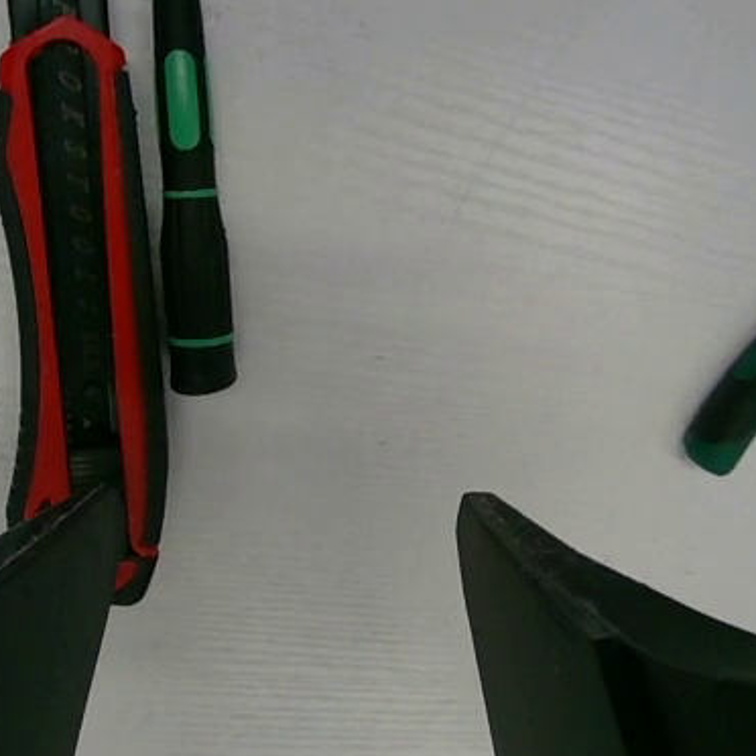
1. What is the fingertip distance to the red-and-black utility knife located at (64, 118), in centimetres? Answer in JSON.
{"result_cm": 9.8}
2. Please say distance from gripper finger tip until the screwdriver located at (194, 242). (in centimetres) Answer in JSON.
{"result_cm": 7.1}
